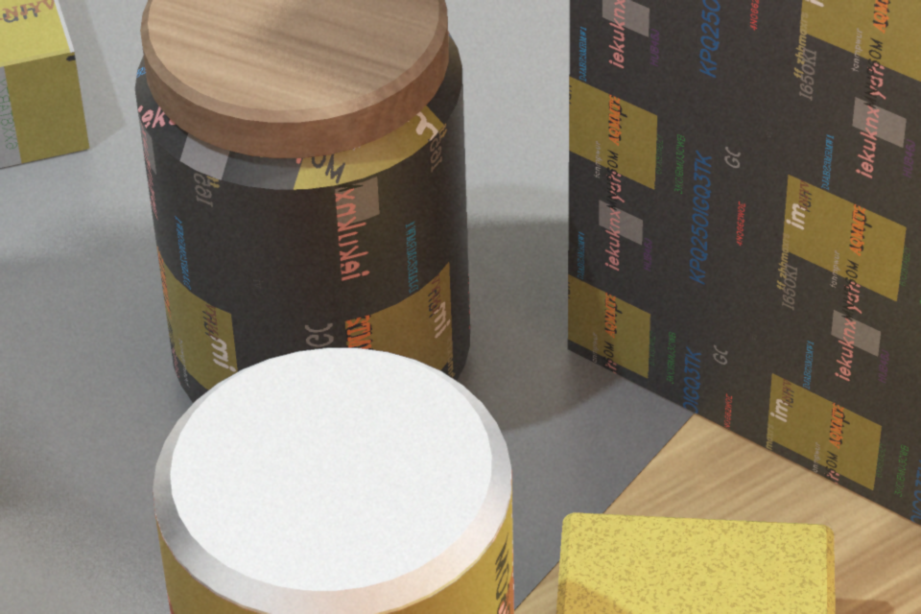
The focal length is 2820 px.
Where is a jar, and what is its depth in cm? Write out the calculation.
Location: (305, 180)
Opposite edges: (150, 202), (466, 192)
Size in pixels = sqrt((466 - 150)**2 + (202 - 192)**2) = 316 px
Actual size ~ 7.8 cm
Depth = focal length * actual size / size in pixels = 2820 * 7.8 / 316 = 69.6 cm
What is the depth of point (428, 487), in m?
0.573
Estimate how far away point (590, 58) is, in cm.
67.3
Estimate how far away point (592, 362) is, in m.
0.748
